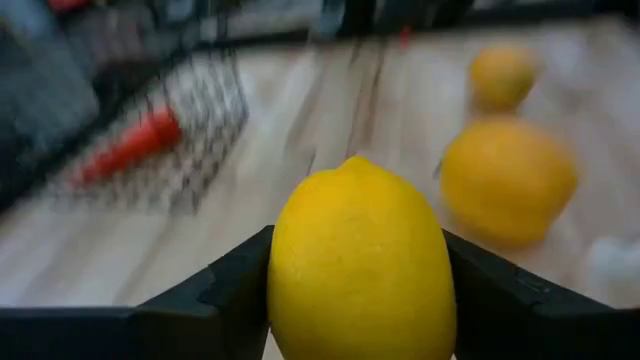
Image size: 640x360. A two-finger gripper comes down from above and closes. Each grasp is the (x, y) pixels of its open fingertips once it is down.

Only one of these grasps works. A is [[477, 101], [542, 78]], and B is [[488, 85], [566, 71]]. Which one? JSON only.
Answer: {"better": "A", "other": "finger_hits_object"}

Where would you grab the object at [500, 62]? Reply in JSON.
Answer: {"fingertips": [[456, 80], [546, 86]]}

